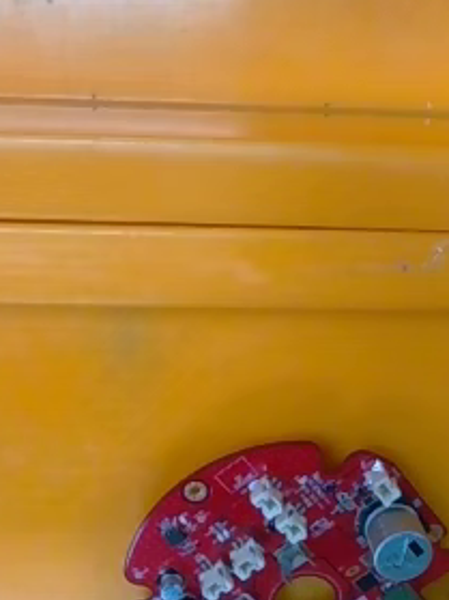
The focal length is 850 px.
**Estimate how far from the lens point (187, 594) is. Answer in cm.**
About 23.3 centimetres.

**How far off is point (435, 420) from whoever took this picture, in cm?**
About 23.0 centimetres.

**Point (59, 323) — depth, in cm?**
About 22.9 centimetres.

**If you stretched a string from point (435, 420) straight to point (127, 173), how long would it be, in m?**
About 0.119 metres.

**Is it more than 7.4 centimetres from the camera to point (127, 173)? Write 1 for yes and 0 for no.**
1

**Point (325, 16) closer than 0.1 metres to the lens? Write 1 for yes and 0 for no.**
0

